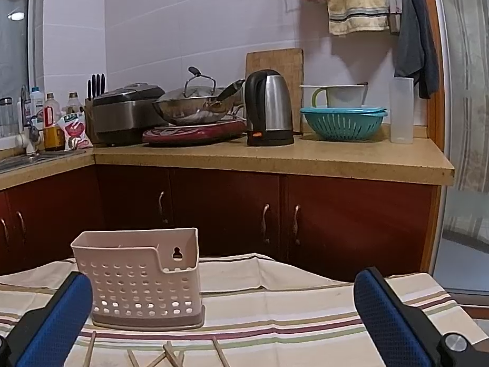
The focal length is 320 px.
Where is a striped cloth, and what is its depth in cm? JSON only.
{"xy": [305, 363], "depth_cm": 36.7}
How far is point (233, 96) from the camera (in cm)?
115.7
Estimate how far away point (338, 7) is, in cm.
102.3
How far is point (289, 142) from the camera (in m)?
0.973
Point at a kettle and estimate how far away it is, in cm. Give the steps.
Position in the image: (265, 89)
Opposite edges: (246, 109), (291, 106)
Size in pixels = √((291 − 246)² + (109 − 106)²) = 45 px
True size ≈ 13.8 cm
Distance from the camera = focal length × true size / size in pixels = 320 × 13.8 / 45 = 98.1 cm
